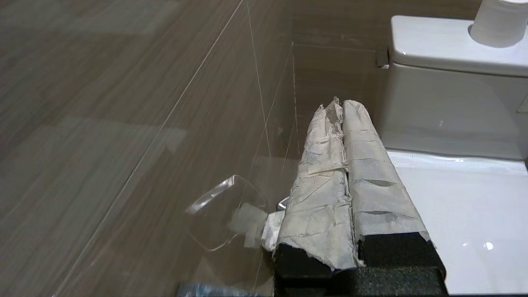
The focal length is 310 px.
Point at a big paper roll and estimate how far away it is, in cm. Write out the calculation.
Location: (505, 10)
Edges: (479, 8), (527, 23)
Size in the image = √((527 − 479)² + (23 − 8)²) = 50 px
True size ≈ 10.3 cm
Distance = focal length × true size ÷ size in the image = 310 × 10.3 ÷ 50 = 63.9 cm
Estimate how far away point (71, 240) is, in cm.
21.1
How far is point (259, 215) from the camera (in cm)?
79.6
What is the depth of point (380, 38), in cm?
90.9
